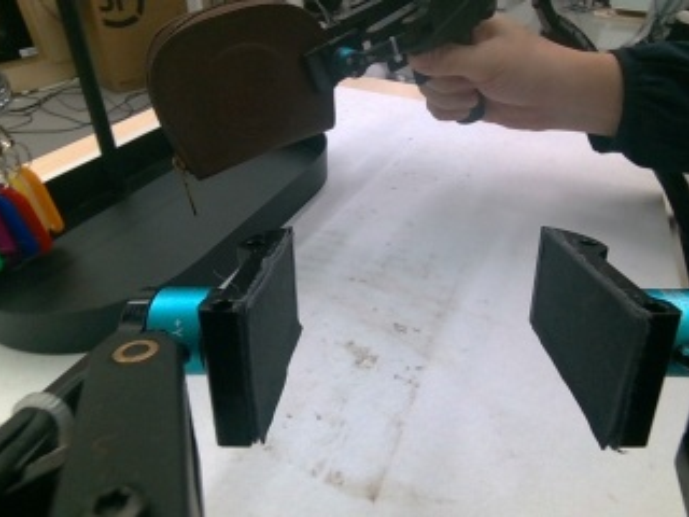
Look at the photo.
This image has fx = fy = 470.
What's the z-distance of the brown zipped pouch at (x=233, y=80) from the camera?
259 millimetres.
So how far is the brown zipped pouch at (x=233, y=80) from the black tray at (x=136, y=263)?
142 millimetres.
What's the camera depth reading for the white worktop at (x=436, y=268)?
318 millimetres.
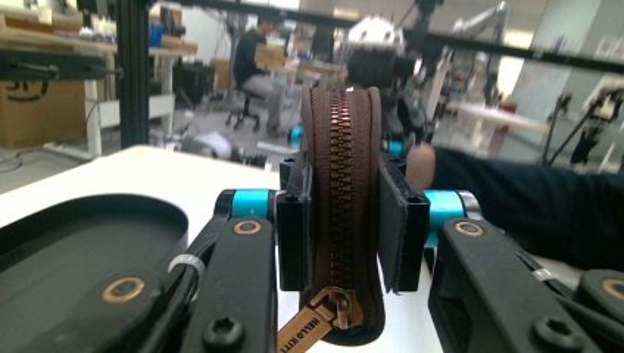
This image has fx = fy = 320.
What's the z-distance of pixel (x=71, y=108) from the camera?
2206 millimetres.
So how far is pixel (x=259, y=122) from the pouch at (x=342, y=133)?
3723 millimetres.
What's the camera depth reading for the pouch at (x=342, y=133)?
99 millimetres.
